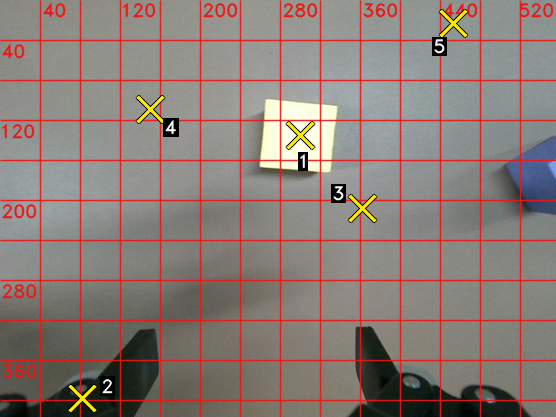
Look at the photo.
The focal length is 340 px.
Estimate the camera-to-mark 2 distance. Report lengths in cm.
Around 9.8 cm.
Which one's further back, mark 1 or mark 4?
Mark 4 is the farther one.
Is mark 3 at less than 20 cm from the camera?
no
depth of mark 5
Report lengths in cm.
Somewhere near 34.1 cm.
